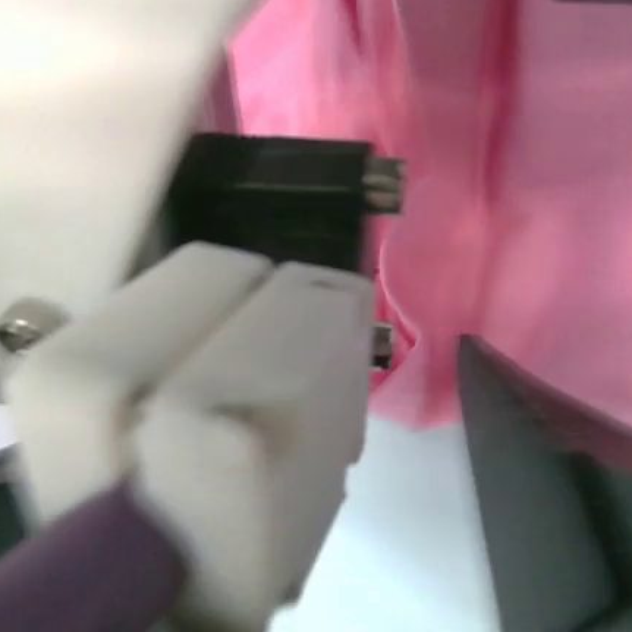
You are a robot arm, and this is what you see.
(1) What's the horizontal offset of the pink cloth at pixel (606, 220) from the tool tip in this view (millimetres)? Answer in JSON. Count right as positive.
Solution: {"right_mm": 72}
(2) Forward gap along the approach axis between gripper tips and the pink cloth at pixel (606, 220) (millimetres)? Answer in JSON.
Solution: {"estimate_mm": 31}
